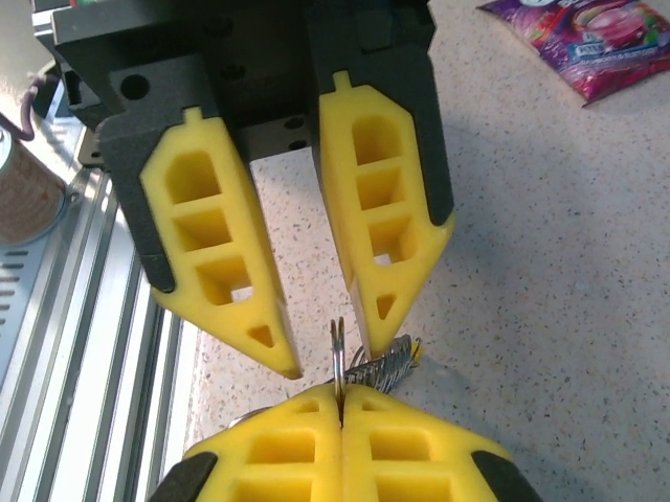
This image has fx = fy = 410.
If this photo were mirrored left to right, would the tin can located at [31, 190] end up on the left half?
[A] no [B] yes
A
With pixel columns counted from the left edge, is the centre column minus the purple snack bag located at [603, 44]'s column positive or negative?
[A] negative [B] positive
A
